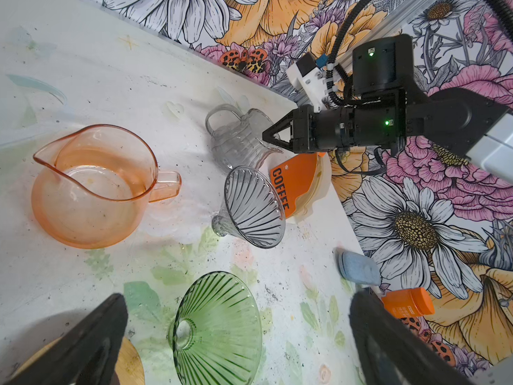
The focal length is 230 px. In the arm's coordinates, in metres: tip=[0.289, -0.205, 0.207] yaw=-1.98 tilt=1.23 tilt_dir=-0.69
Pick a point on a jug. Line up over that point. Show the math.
Jug: at (101, 179)
Spot straight below the gripper: (104, 345)
Error right in the picture ≈ -0.055 m
Error up in the picture ≈ 0.150 m
Picture right, in the arm's axes = (cos(yaw), sin(yaw)) = (cos(-1.98), sin(-1.98)) = (-0.398, -0.917)
Picture up, in the arm's axes = (-sin(yaw), cos(yaw)) = (0.917, -0.398)
Move = error right · picture right + error up · picture up = -0.055 · (-0.398, -0.917) + 0.150 · (0.917, -0.398) = (0.159, -0.009) m
Target = tip + move = (0.289, -0.205) + (0.159, -0.009) = (0.448, -0.214) m
Length of the move = √(0.159² + (-0.009)²) = 0.159 m
Already lined up (within 0.02 m)? 0.159 ≥ 0.02, so no
